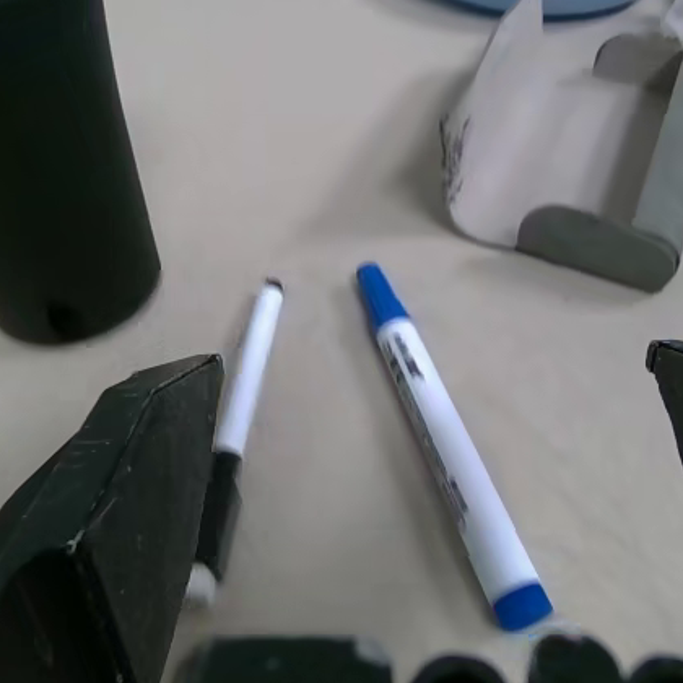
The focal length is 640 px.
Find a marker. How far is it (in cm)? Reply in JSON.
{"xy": [508, 576], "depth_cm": 12.9}
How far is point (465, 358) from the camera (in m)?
0.181
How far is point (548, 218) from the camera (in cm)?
19.4
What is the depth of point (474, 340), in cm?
18.5
